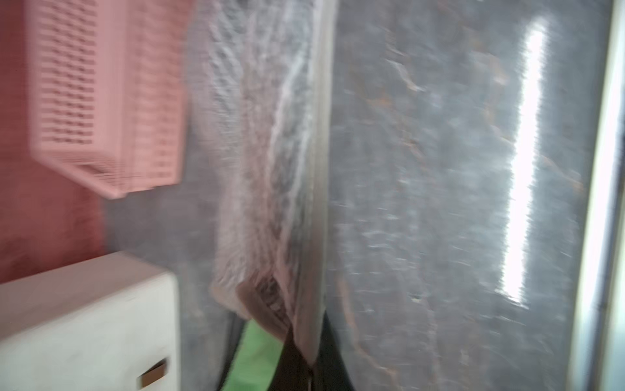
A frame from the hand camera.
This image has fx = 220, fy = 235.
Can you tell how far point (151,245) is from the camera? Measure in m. Roughly 0.398 m.
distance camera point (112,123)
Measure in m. Roughly 0.409 m.
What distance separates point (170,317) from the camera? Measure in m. Roughly 0.367 m.
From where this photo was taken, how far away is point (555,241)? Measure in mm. Roughly 173 mm.
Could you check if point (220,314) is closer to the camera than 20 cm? No.
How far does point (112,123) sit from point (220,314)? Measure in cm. Roughly 38.5 cm.
